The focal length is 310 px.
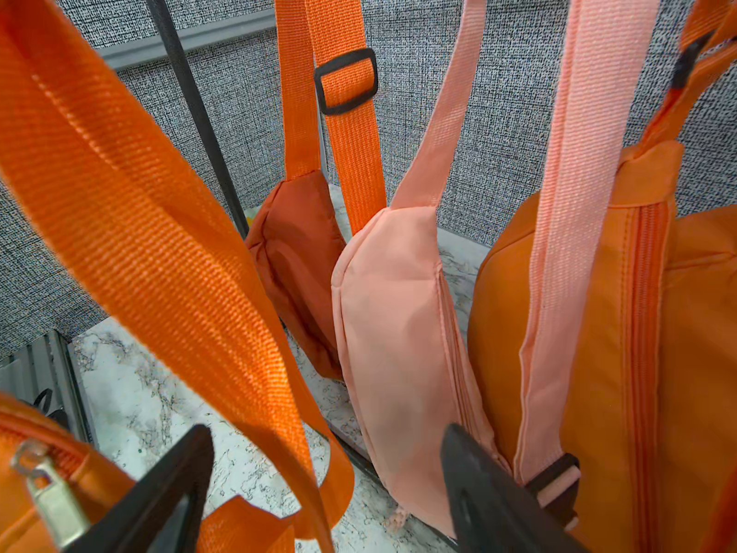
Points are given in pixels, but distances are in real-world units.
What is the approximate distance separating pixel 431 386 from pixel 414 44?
0.58 m

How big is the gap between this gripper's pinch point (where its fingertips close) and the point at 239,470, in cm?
38.0

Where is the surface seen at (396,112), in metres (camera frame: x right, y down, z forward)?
(0.057, -0.332, 0.677)

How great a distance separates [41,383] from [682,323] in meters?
0.83

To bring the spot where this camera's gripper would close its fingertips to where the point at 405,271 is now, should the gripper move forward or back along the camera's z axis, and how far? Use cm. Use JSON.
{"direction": "forward", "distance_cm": 14.3}

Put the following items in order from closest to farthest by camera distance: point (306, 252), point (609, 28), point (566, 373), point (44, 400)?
1. point (609, 28)
2. point (566, 373)
3. point (306, 252)
4. point (44, 400)

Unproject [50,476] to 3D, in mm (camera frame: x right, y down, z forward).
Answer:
(-89, 53, 77)

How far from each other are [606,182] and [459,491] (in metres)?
0.14

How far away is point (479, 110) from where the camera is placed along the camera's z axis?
57.3 cm

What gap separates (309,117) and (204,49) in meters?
0.54

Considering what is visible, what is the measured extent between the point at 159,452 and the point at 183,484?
0.46 meters

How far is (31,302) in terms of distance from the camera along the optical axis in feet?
1.70

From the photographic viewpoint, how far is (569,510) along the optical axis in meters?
0.23

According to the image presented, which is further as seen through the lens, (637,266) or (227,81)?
(227,81)

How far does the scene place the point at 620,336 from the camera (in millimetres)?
227

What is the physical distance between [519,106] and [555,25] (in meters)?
0.10

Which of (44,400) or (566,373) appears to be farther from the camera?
(44,400)

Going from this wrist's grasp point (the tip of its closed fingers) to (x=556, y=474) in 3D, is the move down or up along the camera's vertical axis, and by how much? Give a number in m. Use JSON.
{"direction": "down", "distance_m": 0.068}

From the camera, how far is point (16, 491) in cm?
7.8

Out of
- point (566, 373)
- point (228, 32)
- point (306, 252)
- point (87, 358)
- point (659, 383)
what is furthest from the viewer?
point (228, 32)

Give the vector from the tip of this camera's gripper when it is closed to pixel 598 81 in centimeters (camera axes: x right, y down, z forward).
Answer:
(9.7, -11.7, 3.1)

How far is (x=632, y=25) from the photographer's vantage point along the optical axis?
4.80 inches

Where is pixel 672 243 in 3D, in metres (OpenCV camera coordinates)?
(0.183, -0.019, 0.214)

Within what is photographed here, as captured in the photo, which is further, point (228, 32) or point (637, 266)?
point (228, 32)

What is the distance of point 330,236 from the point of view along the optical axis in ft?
1.00

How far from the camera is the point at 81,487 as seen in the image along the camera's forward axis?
79 mm

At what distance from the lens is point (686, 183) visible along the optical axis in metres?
0.47
